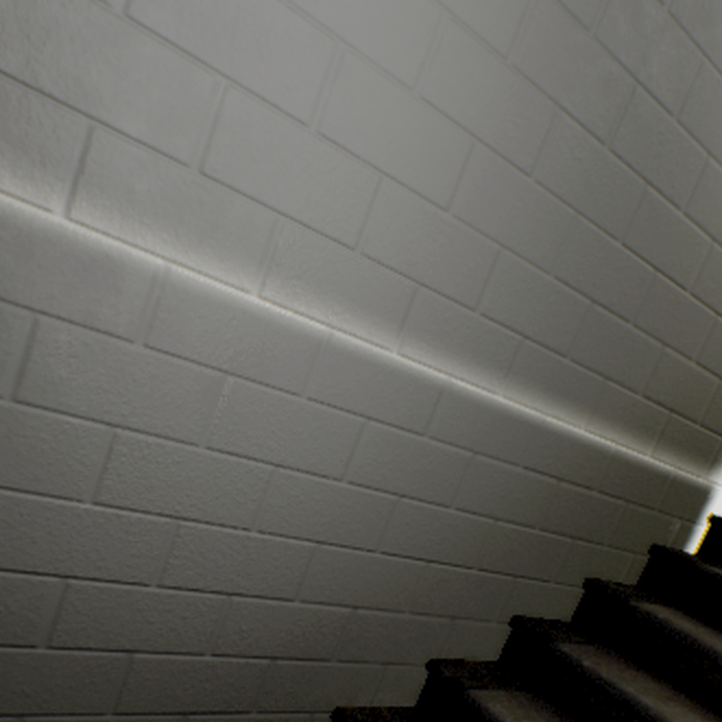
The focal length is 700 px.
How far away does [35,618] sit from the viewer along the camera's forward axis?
1.31m

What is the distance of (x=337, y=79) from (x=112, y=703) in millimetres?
1409

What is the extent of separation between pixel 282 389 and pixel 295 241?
31 centimetres

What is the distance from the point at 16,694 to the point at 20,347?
735 millimetres

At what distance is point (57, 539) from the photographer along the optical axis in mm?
1310

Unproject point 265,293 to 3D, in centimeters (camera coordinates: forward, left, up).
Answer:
(148, 20, 13)

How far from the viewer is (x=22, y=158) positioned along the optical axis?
1172 millimetres

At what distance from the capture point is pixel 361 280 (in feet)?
5.27

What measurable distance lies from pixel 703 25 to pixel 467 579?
5.20 feet

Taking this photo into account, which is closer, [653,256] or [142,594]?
[142,594]

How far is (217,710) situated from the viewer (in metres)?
1.62

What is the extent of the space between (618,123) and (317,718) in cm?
176

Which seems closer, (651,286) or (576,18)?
(576,18)

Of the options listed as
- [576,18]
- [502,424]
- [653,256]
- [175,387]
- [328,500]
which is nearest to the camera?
[175,387]

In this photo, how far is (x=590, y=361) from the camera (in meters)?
2.13

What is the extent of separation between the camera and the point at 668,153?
6.90 feet

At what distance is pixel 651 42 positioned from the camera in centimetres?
196

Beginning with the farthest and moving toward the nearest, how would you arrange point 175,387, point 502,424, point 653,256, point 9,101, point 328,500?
point 653,256 → point 502,424 → point 328,500 → point 175,387 → point 9,101

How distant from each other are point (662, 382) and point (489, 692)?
114cm

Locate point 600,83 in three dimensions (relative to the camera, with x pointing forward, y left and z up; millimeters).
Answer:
(1893, -566, 638)

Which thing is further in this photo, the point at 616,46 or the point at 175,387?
the point at 616,46

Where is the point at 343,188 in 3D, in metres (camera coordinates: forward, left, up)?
(1.53, 0.04, 0.34)

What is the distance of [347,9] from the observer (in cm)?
146
